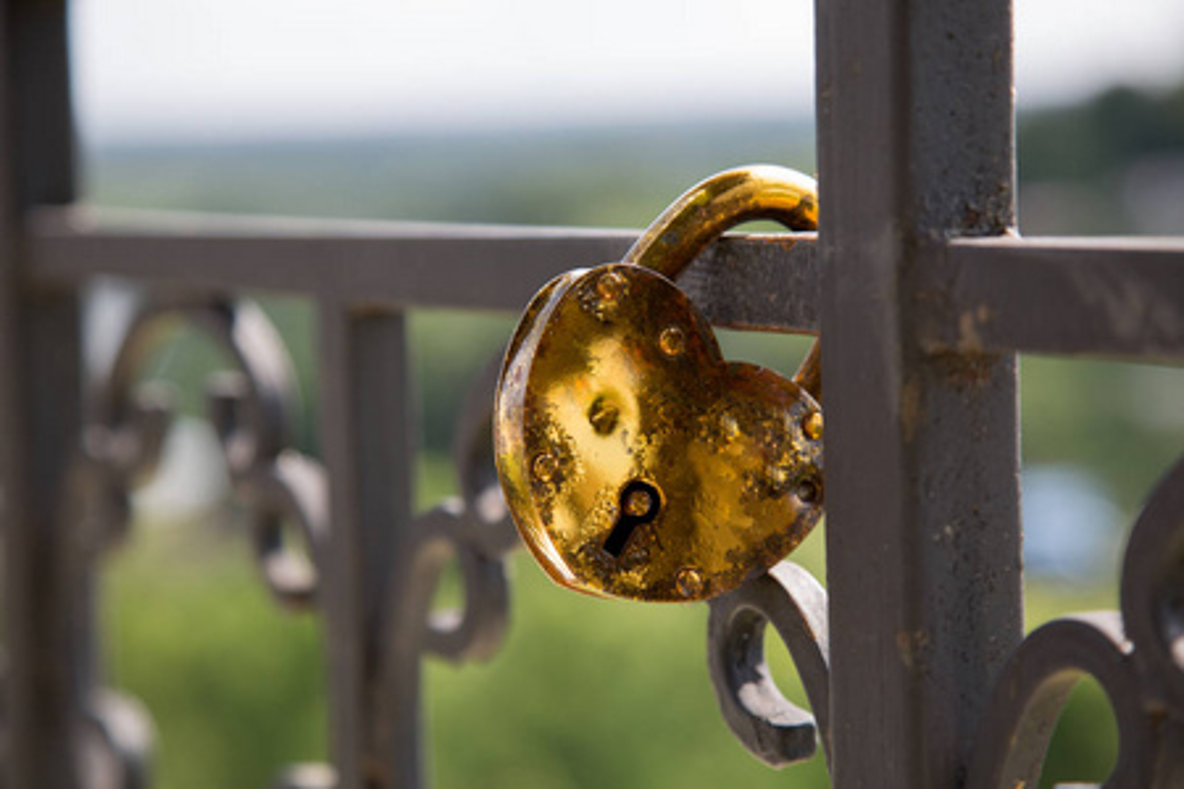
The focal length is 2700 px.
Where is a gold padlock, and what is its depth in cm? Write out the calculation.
Position in the image: (659, 419)
Edge pixels: (632, 598), (695, 188)
Size in pixels = sqrt((695 - 632)**2 + (598 - 188)**2) = 415 px
Physical size ~ 8.4 cm
Distance = focal length * physical size / size in pixels = 2700 * 8.4 / 415 = 54.7 cm
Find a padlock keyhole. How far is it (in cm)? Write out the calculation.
Position in the image: (632, 514)
Edge pixels: (611, 553), (651, 485)
Size in pixels = sqrt((651 - 611)**2 + (553 - 485)**2) = 79 px
Physical size ~ 1.6 cm
Distance = focal length * physical size / size in pixels = 2700 * 1.6 / 79 = 54.7 cm
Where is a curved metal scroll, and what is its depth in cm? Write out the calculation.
Position in the image: (235, 424)
Edge pixels: (130, 324), (317, 587)
Size in pixels = sqrt((317 - 130)**2 + (587 - 324)**2) = 323 px
Physical size ~ 10.6 cm
Distance = focal length * physical size / size in pixels = 2700 * 10.6 / 323 = 88.6 cm
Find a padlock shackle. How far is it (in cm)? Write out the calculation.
Position in the image: (724, 216)
Edge pixels: (674, 201), (816, 343)
Size in pixels = sqrt((816 - 674)**2 + (343 - 201)**2) = 201 px
Physical size ~ 4.3 cm
Distance = focal length * physical size / size in pixels = 2700 * 4.3 / 201 = 57.8 cm
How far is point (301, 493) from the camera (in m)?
0.835
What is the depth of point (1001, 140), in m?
0.540
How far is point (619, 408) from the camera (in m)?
0.543
